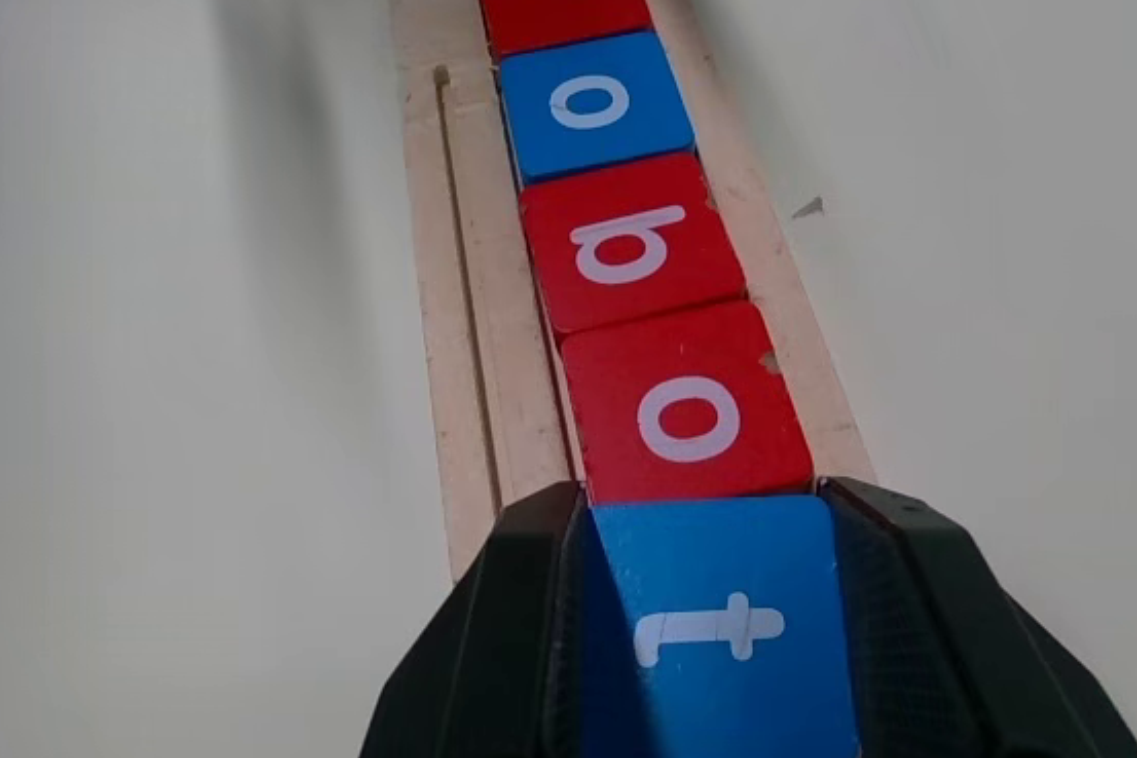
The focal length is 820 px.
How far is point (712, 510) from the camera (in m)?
0.096
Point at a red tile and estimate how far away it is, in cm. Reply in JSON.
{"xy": [685, 415], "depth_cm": 11.0}
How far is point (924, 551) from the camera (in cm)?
7.4
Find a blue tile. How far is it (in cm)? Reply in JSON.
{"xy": [712, 607], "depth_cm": 9.1}
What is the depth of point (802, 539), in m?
0.094
